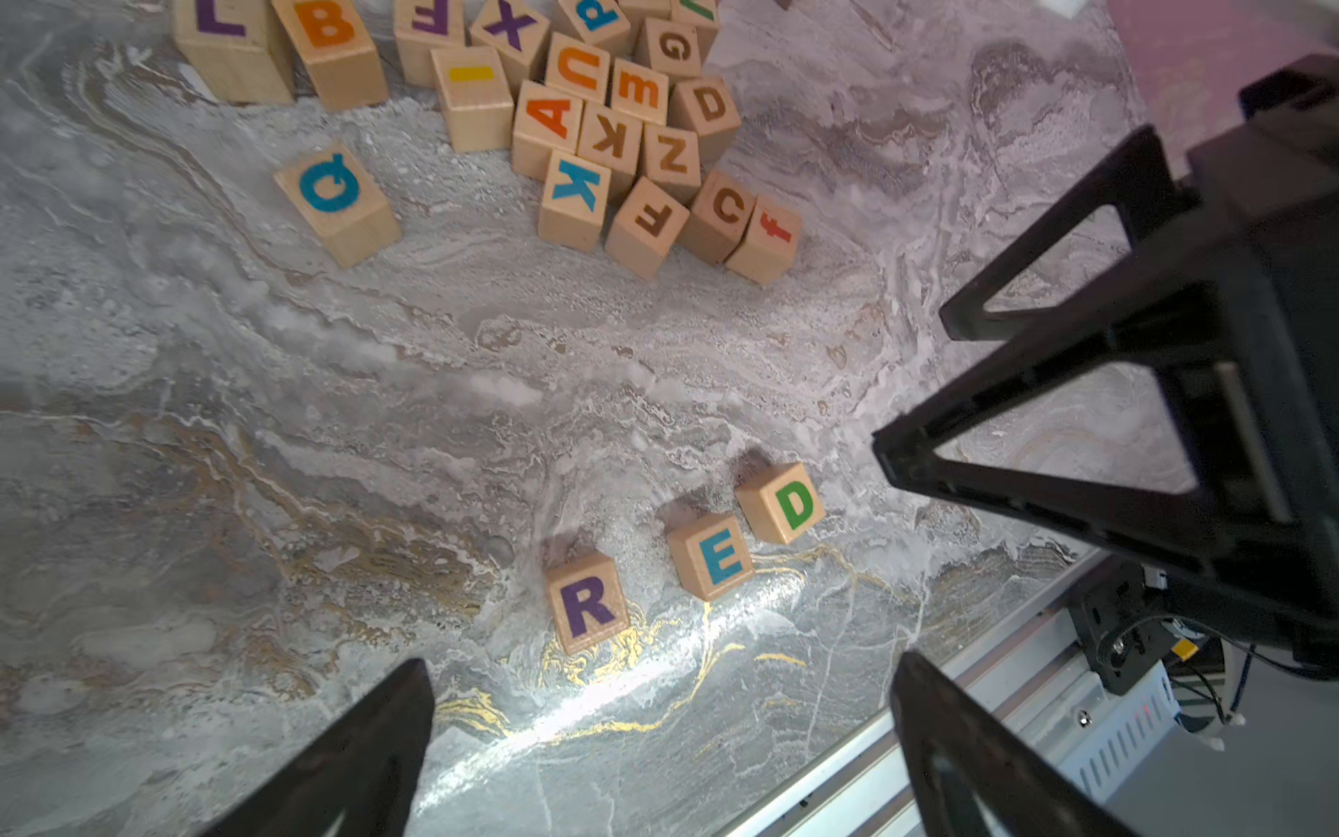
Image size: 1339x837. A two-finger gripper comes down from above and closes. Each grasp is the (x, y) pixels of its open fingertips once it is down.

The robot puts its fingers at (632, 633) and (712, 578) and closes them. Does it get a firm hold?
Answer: No

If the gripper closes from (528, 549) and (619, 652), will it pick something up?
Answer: Yes

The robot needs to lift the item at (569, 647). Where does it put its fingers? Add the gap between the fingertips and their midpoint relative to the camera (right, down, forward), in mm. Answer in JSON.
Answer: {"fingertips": [[524, 617], [633, 572]], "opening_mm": 53, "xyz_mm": [-39, 80, 219]}

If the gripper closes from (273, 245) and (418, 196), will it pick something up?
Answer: Yes

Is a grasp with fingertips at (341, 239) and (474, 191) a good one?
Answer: No

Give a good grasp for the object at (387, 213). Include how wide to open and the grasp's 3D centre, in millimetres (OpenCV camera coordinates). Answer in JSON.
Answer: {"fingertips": [[292, 250], [402, 191]], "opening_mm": 52, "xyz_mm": [-142, -81, 211]}

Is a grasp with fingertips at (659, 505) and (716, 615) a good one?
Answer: Yes

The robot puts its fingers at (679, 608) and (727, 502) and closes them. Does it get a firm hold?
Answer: Yes

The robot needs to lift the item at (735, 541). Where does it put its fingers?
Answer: [[681, 480], [727, 617]]

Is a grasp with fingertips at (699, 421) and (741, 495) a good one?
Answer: No

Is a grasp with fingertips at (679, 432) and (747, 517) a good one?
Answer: No

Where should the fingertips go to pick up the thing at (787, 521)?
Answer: [[736, 436], [800, 567]]

